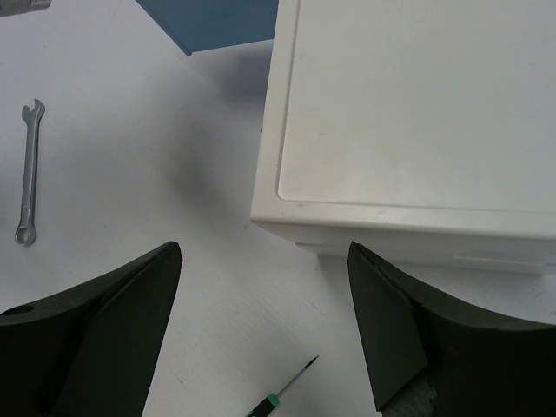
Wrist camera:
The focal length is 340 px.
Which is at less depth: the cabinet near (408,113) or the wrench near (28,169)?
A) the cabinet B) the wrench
A
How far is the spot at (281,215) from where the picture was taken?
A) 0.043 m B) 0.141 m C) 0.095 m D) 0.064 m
B
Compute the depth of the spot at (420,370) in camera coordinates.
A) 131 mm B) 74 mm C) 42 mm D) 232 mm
B
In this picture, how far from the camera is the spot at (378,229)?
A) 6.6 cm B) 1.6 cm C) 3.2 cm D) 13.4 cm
D
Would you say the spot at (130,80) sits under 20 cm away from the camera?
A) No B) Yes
A
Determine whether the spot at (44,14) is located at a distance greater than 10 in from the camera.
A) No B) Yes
B
